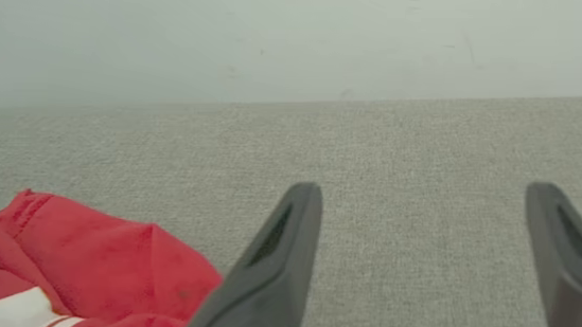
depth at pixel (351, 166): 32.7 cm
estimated depth of pixel (186, 288): 22.8 cm
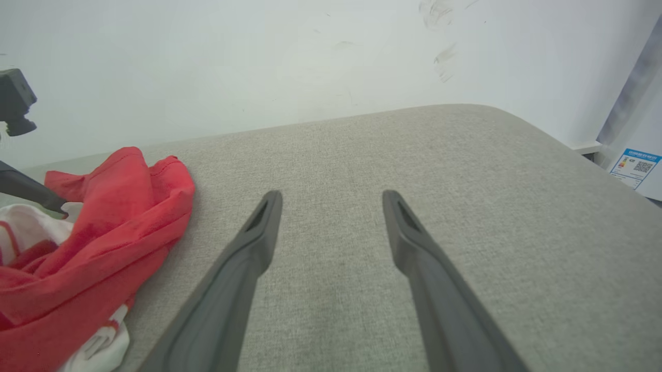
depth at the garment at (103, 232): 16.4 cm
estimated depth of pixel (535, 291): 14.6 cm
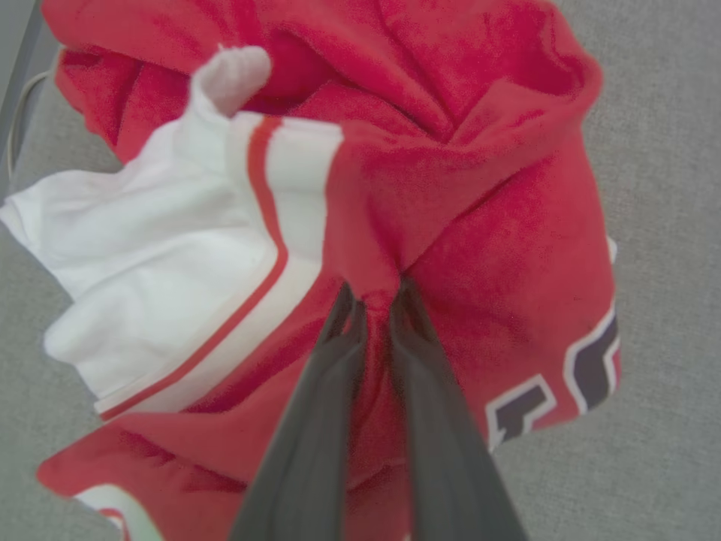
depth at pixel (33, 317): 16.0 cm
estimated depth of pixel (632, 518): 13.9 cm
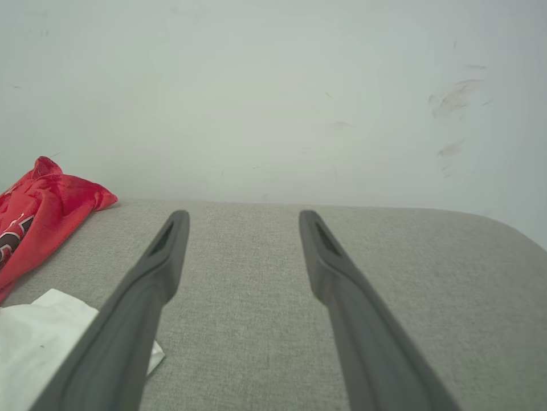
depth at the pale wall at (243, 85): 50.3 cm
estimated depth of pixel (32, 20): 44.1 cm
